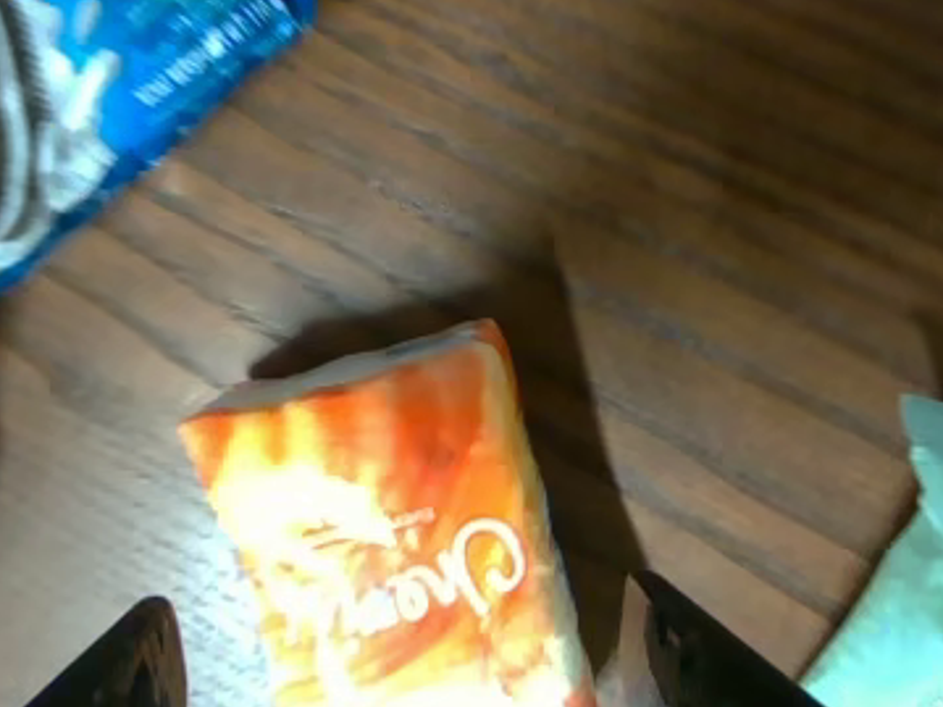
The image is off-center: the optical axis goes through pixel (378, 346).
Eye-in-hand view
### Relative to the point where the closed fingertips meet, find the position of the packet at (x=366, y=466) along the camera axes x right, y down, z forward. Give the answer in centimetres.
(-0.2, -1.7, 3.3)

